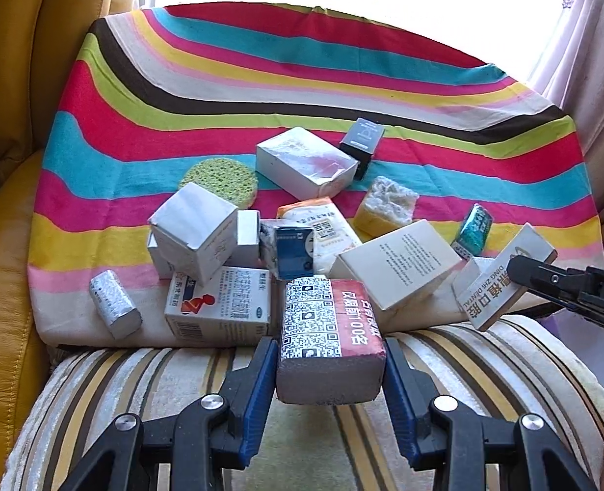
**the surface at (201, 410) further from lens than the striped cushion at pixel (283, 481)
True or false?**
false

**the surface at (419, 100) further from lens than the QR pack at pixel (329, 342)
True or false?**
true

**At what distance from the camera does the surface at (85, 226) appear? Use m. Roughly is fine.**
That's 0.24 meters.

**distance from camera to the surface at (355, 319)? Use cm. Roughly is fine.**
Estimated at 12 centimeters.

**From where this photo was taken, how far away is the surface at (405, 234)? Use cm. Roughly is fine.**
22 centimeters or so.

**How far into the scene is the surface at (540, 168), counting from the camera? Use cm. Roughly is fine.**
About 44 centimeters.

